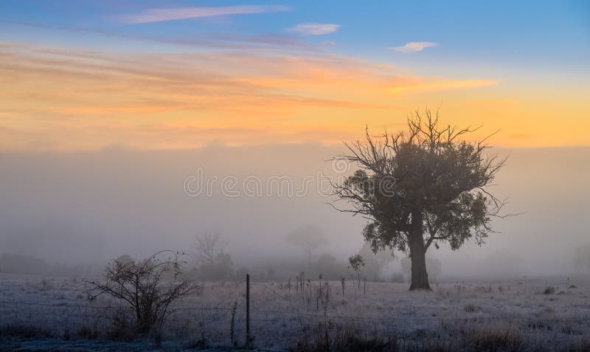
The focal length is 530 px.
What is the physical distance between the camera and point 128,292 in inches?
635

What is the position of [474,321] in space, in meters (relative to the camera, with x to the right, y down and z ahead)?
(5.60, 4.53, 16.58)

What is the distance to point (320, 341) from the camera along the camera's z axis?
44.2ft

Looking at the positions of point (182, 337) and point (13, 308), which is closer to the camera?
point (182, 337)

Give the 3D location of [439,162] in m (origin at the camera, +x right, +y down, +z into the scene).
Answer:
(8.27, -0.76, 30.50)

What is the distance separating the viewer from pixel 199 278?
58.5 metres

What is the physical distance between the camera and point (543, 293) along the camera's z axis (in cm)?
2800

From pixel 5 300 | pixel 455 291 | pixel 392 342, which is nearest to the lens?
pixel 392 342

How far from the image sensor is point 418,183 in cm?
3011

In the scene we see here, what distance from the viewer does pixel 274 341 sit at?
14461 millimetres

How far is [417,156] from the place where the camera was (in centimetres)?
3091

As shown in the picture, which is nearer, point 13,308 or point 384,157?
point 13,308

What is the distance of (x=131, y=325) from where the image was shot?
15.3 meters

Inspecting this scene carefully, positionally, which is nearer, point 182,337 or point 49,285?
point 182,337

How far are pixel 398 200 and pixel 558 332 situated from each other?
15.8m

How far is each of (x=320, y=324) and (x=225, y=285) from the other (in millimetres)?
19673

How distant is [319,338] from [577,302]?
14.7m

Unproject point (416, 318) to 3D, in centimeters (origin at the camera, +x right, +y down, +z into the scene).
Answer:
(417, 489, 1827)

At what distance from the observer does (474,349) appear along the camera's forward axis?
1340 centimetres

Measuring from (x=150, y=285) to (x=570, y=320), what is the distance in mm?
13397

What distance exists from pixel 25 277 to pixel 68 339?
38486mm

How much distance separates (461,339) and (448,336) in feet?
1.80

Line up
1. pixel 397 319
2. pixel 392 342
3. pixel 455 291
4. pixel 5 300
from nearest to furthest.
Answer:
pixel 392 342 < pixel 397 319 < pixel 5 300 < pixel 455 291
